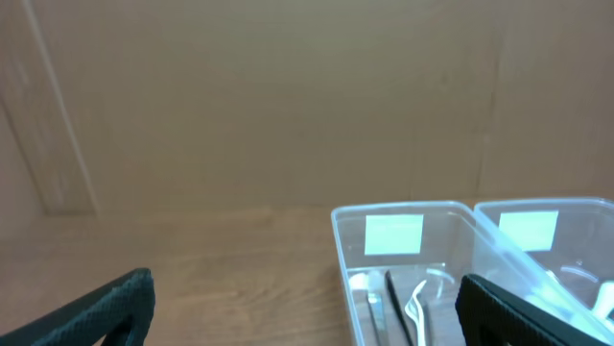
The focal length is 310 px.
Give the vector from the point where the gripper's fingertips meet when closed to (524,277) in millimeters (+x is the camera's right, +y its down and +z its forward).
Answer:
(217, 69, 212)

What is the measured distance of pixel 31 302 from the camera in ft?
1.385

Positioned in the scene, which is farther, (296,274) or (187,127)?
(187,127)

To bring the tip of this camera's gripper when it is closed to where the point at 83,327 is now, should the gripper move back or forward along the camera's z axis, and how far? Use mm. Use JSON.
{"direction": "back", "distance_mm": 29}

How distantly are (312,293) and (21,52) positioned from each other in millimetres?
637

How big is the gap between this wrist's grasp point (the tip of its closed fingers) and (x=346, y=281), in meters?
0.223

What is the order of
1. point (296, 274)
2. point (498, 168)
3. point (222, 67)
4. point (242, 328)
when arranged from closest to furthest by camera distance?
point (242, 328) < point (296, 274) < point (222, 67) < point (498, 168)

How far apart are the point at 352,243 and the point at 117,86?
19.61 inches

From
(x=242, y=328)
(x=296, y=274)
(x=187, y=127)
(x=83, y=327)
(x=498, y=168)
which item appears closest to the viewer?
(x=83, y=327)

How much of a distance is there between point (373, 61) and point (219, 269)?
0.438 meters

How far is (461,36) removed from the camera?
546 mm

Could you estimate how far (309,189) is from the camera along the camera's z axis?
2.128 feet

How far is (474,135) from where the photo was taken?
0.615m

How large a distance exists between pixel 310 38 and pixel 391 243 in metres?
0.367

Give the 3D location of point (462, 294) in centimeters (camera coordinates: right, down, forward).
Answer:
(4.7, 3.6, 9.3)

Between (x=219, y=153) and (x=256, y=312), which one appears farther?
(x=219, y=153)

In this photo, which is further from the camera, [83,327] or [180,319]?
[180,319]

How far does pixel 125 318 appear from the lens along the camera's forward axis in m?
0.080

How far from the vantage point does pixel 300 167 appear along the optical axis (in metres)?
0.630

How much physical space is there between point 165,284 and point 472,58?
24.97 inches

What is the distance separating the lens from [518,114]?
0.603 meters

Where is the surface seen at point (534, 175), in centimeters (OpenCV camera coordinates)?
(48.0, 0.3, 65.2)

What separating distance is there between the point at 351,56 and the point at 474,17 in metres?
0.221

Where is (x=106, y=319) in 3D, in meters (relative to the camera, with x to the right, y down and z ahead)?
(-0.048, 0.034, 0.073)

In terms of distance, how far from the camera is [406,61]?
560 millimetres

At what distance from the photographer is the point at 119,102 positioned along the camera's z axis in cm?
57.2

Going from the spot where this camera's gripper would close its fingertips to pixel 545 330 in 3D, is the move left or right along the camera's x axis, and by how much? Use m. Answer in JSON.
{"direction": "right", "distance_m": 0.049}
